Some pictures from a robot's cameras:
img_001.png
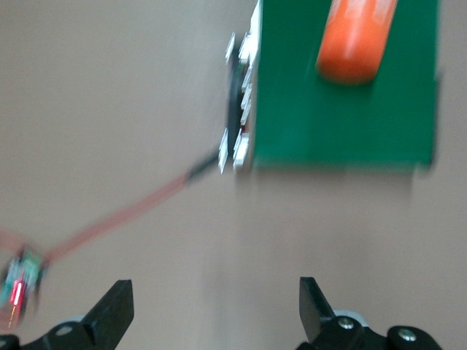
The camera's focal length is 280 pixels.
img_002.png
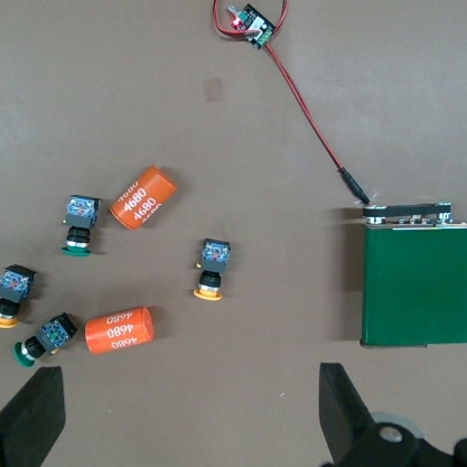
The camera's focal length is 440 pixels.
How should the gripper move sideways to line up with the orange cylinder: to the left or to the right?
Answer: left
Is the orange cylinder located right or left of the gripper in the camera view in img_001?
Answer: right
